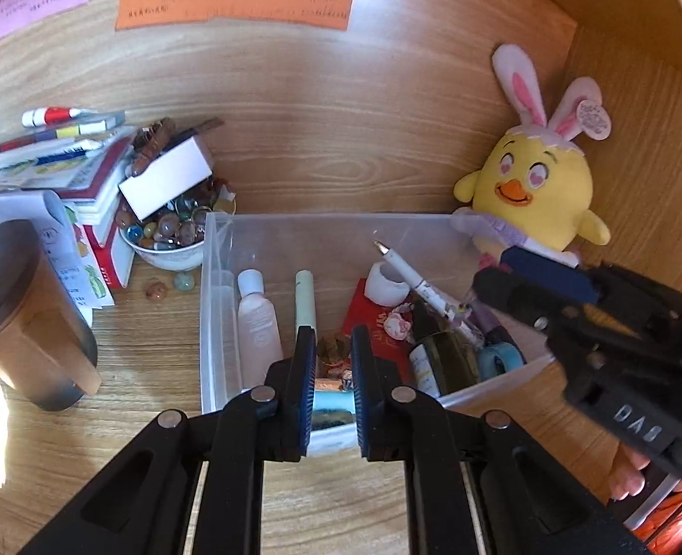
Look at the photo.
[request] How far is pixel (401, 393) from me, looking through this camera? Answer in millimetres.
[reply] 81
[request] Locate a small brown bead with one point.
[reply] (333, 348)
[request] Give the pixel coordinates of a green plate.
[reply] No green plate visible.
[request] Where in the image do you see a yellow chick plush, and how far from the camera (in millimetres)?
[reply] (532, 190), 270mm
